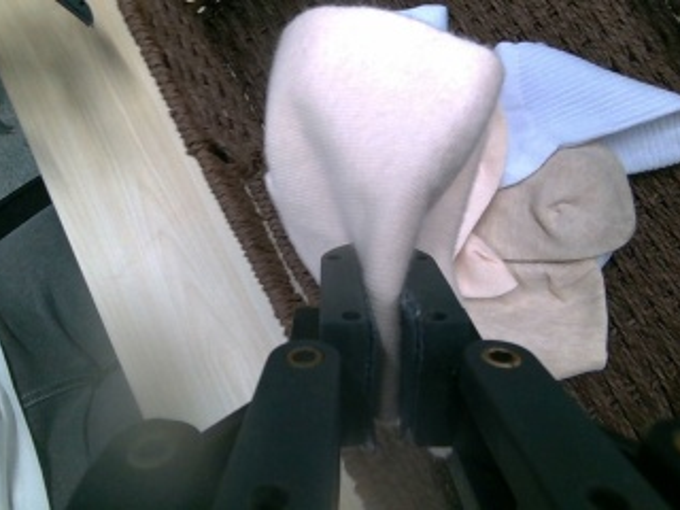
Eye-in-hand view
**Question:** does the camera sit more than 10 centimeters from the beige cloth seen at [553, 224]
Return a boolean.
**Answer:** True

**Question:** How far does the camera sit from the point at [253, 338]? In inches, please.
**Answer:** 12.0

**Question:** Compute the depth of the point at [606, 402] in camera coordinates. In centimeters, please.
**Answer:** 25.5

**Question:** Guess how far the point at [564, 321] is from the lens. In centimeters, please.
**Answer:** 24.1

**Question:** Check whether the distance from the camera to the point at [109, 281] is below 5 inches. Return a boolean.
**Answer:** False

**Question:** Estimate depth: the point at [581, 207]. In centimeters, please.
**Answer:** 23.7

